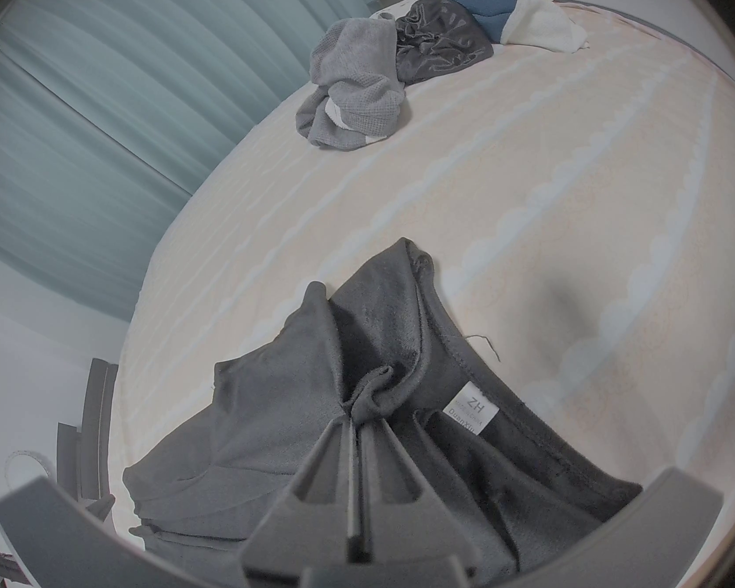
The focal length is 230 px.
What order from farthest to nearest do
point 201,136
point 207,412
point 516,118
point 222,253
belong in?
point 201,136 → point 222,253 → point 207,412 → point 516,118

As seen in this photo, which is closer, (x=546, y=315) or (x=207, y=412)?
(x=546, y=315)

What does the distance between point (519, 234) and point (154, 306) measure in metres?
0.746

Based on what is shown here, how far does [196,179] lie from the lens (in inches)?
42.17

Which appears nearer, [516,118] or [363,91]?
[516,118]

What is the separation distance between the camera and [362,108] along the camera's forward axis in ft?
0.631

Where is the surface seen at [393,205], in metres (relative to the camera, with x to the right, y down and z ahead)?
(0.021, -0.068, 0.170)

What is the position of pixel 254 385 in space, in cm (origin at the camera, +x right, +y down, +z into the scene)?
(-8.3, 6.7, 14.8)

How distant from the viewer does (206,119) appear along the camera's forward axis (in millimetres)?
864

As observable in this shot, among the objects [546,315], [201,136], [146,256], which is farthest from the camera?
[146,256]

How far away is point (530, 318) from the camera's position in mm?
98

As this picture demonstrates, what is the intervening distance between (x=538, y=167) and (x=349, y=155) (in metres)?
0.191

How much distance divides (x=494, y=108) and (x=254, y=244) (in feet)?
0.987

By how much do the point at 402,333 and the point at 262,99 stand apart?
1453 mm

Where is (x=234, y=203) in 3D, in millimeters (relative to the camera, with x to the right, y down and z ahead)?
(-256, -177, 382)

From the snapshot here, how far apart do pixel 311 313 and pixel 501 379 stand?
0.114 metres

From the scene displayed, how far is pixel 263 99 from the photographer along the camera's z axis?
3.017 feet

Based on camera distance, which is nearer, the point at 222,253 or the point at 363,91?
the point at 363,91

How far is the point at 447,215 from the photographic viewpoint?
14.4 centimetres

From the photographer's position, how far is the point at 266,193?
31.2 cm

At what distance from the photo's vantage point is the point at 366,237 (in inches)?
6.71

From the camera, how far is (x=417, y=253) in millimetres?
127

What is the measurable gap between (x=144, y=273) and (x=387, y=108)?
208.7 cm
